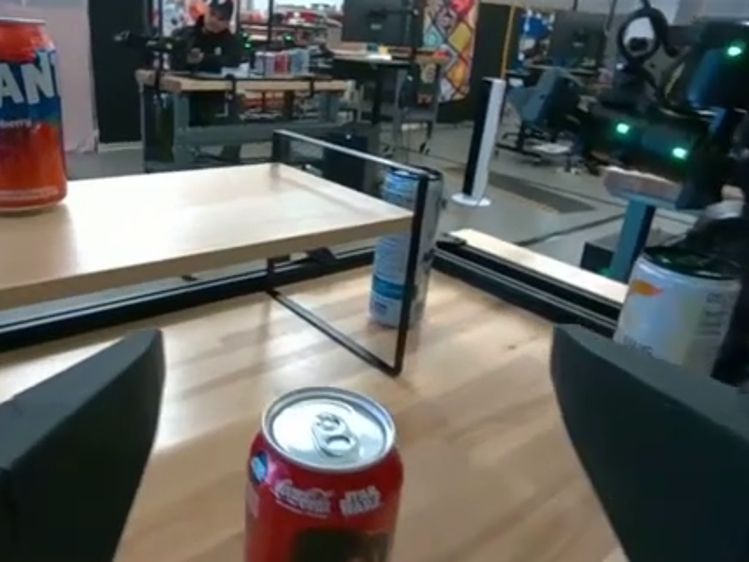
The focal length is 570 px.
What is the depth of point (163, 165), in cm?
389.6
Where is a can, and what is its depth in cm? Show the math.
Pixel: (324, 482)
Endpoints: (247, 476), (403, 480)
Apparent size = √((403 − 247)² + (480 − 476)²) = 156 px
True size ≈ 6.1 cm
Depth = focal length × true size ÷ apparent size = 570 × 6.1 ÷ 156 = 22.3 cm
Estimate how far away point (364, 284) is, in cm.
68.4
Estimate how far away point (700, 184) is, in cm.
47.9
